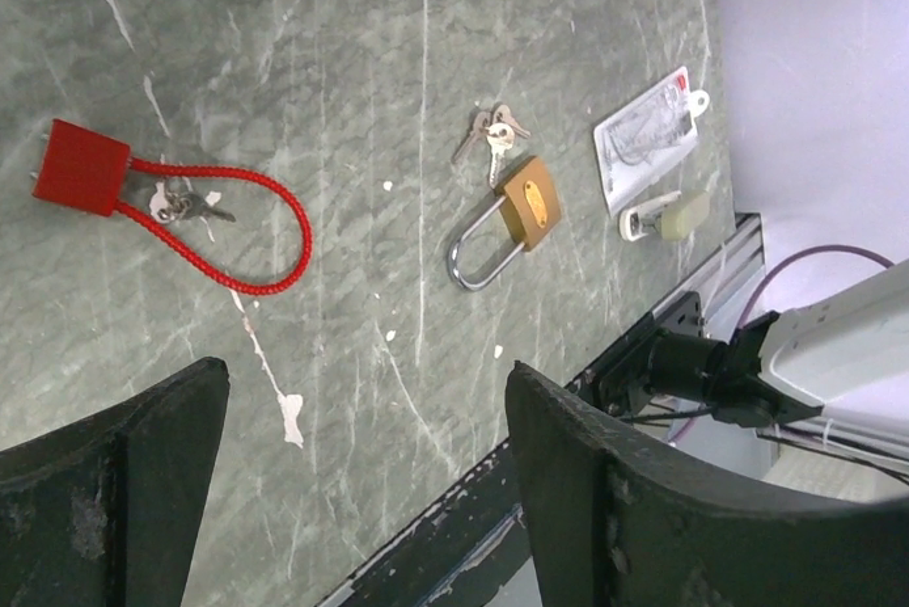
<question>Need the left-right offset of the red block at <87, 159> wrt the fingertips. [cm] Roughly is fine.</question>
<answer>left: 12 centimeters</answer>
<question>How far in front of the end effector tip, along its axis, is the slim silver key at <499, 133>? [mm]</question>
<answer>274 millimeters</answer>
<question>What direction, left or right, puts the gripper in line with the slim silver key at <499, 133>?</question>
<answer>right</answer>
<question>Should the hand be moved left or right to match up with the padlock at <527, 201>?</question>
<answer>right</answer>
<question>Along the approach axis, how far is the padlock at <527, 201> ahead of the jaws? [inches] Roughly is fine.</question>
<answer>9 inches</answer>
